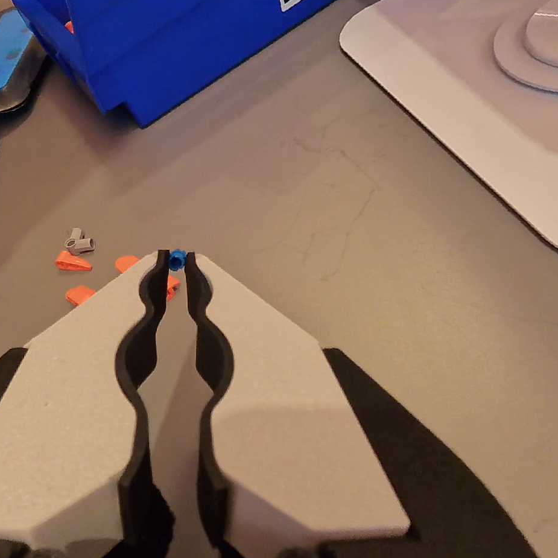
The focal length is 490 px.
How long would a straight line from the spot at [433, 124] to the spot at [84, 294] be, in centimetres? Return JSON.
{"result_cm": 19.0}
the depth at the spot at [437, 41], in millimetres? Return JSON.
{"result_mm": 294}
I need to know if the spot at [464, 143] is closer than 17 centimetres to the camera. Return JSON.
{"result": false}
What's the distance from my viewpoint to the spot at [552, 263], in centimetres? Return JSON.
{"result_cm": 20.7}
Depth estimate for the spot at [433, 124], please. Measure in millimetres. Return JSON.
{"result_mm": 258}
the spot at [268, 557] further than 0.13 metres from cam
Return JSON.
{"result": false}
